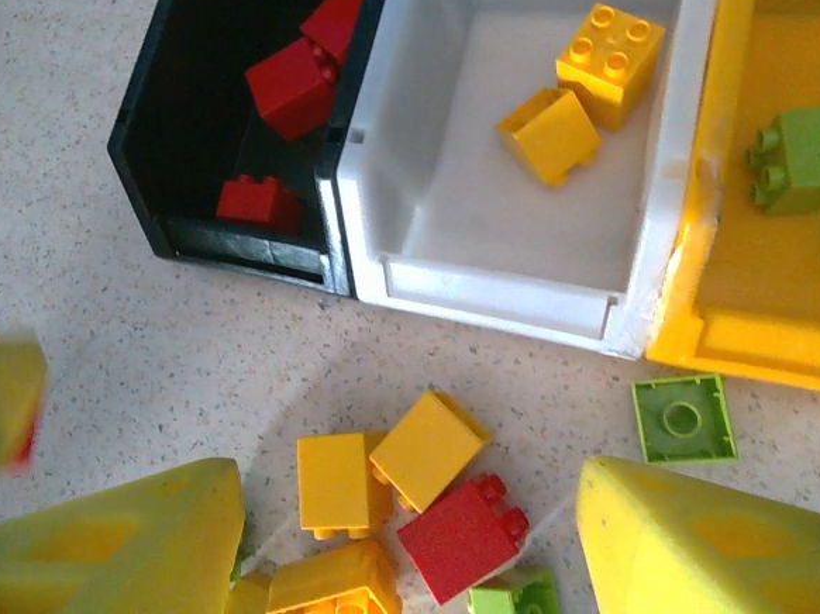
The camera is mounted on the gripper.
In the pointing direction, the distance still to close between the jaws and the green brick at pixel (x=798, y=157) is 13.4 cm.
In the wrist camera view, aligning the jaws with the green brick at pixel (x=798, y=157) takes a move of 14.5 cm to the right and 2.4 cm up.
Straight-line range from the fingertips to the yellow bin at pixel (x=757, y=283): 19.9 cm.
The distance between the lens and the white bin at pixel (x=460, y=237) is 27.0 cm.
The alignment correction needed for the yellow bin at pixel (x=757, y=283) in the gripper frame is 14.5 cm to the right and 2.8 cm down.
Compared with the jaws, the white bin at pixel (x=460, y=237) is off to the right.
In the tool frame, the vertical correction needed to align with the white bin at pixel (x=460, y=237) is 2.8 cm down.
